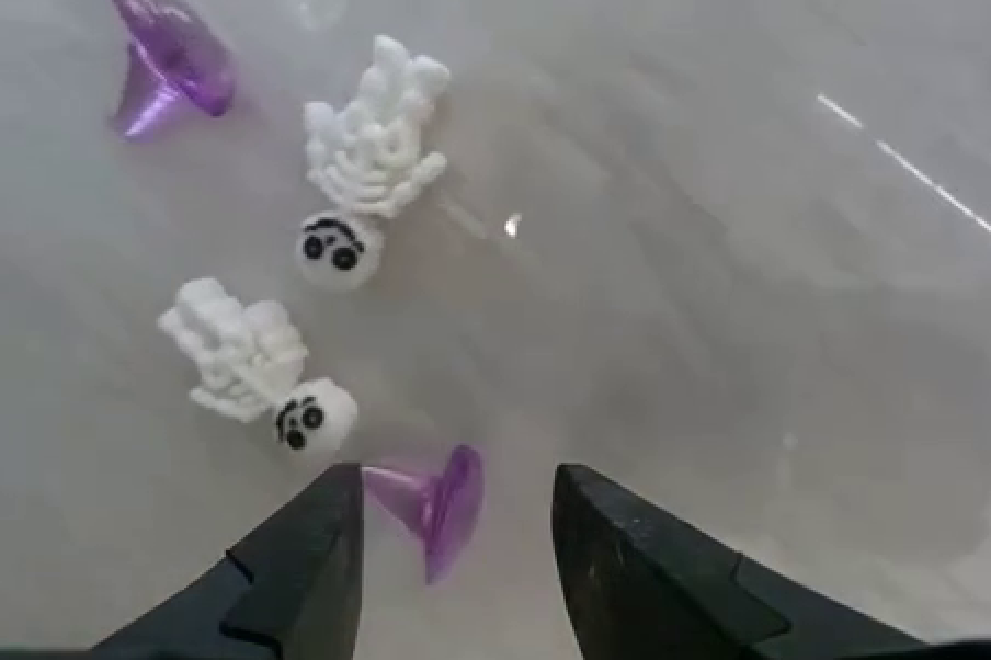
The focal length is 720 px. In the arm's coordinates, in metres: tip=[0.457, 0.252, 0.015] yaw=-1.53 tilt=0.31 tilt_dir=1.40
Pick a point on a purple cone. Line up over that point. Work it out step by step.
Purple cone: at (433, 509)
Spot straight below the gripper: (484, 487)
Offset right in the picture ≈ -0.008 m
Offset up in the picture ≈ -0.006 m
Picture right, in the arm's axes = (cos(yaw), sin(yaw)) = (cos(-1.53), sin(-1.53)) = (0.041, -0.999)
Picture up, in the arm's axes = (-sin(yaw), cos(yaw)) = (0.999, 0.041)
Move = offset right × picture right + offset up × picture up = -0.008 × (0.041, -0.999) + (-0.006) × (0.999, 0.041) = (-0.006, 0.008) m
New position = tip + move = (0.457, 0.252) + (-0.006, 0.008) = (0.451, 0.260) m
Length of the move = √((-0.006)² + 0.008²) = 0.010 m
Already lined up (within 0.02 m)? 0.010 < 0.02, so yes
